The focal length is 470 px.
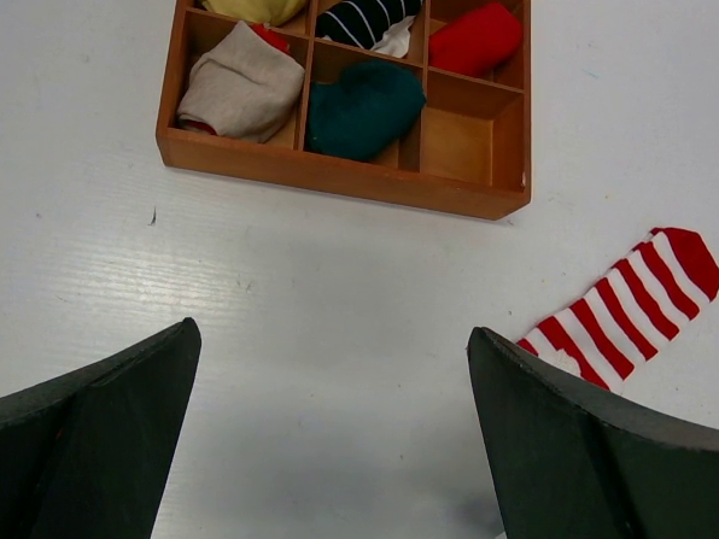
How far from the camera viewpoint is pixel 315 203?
35.3 centimetres

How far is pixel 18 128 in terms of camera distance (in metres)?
0.306

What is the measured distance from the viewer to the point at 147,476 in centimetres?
11.2

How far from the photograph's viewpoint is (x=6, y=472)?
66mm

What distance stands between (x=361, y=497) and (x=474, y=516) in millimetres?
90

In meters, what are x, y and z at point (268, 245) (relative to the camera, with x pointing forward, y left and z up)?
(0.338, 0.065, 0.017)

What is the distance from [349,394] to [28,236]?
0.236m

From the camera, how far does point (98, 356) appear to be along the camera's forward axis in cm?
29.5

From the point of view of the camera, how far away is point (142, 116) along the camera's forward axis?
1.080ft

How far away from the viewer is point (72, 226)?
0.999ft

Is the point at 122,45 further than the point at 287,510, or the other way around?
the point at 122,45

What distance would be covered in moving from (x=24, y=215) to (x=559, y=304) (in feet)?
1.313

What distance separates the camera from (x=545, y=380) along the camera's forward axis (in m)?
0.099

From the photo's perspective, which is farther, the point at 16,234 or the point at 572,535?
the point at 16,234

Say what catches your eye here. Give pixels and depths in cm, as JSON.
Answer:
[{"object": "sock", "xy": [625, 305], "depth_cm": 41.4}]

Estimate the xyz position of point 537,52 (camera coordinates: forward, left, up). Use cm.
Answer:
(43.9, -16.4, 20.0)

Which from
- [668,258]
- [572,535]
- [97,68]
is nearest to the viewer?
[572,535]

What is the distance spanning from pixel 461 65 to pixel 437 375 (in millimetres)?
237
